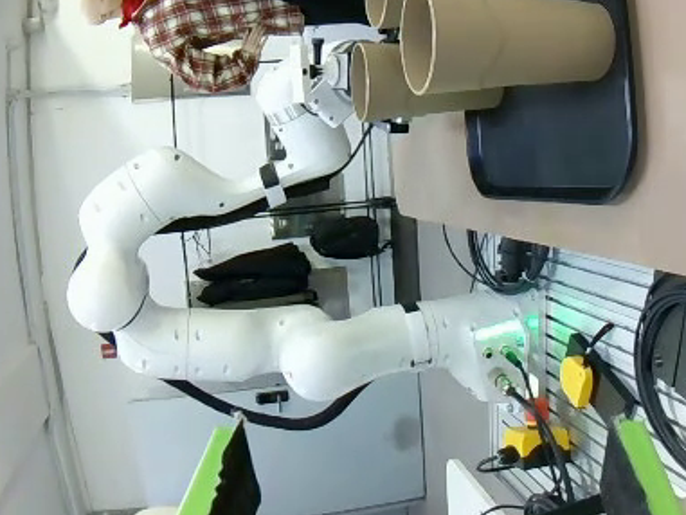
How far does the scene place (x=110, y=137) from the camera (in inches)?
167.53

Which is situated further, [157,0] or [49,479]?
[49,479]

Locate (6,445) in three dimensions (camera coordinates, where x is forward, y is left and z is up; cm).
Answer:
(321.5, 190.0, -103.2)

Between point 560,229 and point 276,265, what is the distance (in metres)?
3.520

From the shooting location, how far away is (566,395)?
887 millimetres

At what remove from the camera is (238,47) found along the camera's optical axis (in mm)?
2392

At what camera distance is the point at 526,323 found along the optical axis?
97.4 cm

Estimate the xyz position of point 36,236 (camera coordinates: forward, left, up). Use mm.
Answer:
(4169, 2116, 142)

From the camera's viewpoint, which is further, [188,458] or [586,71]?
[188,458]

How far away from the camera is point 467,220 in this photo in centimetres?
84.7

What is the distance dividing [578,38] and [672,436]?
0.460 meters

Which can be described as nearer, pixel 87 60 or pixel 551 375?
pixel 551 375

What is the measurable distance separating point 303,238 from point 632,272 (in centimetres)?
380.3

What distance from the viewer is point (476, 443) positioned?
11.193 feet

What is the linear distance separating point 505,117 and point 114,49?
4166 mm

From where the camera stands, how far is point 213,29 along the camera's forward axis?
7.450 ft

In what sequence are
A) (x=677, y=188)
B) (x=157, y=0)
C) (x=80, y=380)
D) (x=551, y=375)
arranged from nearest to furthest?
1. (x=677, y=188)
2. (x=551, y=375)
3. (x=157, y=0)
4. (x=80, y=380)

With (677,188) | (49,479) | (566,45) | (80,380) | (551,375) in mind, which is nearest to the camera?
(677,188)

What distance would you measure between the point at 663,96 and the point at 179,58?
2152 mm

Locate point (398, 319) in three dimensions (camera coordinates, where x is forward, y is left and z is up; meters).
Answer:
(1.011, -0.086, -0.097)

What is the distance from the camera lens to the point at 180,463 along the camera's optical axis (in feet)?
14.324

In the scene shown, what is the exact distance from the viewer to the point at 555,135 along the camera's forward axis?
1.932 ft

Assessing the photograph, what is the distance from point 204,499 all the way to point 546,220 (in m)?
0.568
